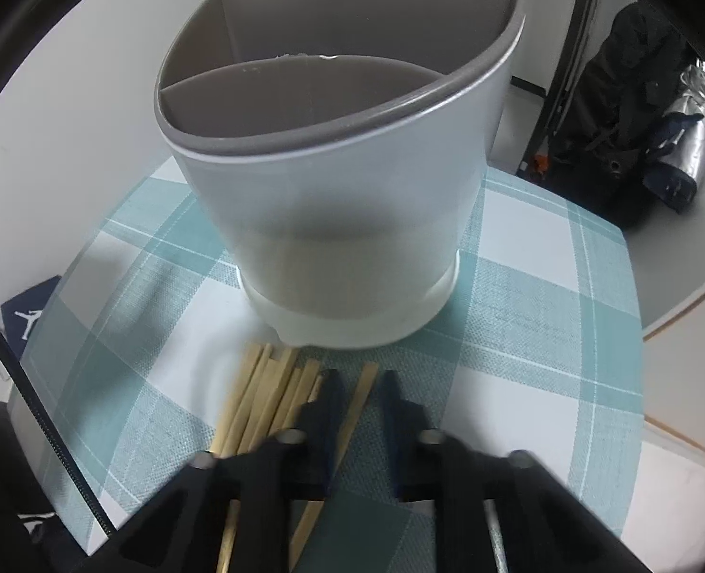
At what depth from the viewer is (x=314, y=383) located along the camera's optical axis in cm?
12.4

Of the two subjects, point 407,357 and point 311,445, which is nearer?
point 311,445

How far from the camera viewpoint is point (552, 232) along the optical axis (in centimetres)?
17.5

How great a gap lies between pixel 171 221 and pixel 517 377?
244 mm

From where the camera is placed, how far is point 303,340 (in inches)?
5.19

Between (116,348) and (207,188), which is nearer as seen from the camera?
(207,188)

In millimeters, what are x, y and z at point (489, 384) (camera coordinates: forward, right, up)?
(122, 64, -46)

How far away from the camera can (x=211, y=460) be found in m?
0.06

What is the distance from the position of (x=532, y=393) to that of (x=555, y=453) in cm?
3.5

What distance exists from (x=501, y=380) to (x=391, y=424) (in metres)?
0.07

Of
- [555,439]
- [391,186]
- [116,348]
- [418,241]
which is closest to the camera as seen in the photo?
[391,186]

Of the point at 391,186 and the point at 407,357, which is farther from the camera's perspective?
the point at 407,357

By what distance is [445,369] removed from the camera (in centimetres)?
12.7

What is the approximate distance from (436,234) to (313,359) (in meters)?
0.08

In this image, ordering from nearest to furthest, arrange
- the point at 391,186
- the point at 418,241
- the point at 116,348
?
the point at 391,186 → the point at 418,241 → the point at 116,348

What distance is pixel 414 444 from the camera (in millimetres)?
72

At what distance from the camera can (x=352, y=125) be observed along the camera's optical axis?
0.04m

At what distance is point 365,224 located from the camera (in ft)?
0.21

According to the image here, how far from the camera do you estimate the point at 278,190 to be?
0.06 m

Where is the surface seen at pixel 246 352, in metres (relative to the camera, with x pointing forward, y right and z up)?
(0.133, -0.051, -0.031)

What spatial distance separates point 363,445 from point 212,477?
70 millimetres

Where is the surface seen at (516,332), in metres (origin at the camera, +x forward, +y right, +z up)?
(0.136, 0.086, -0.023)

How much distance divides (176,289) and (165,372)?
0.168ft
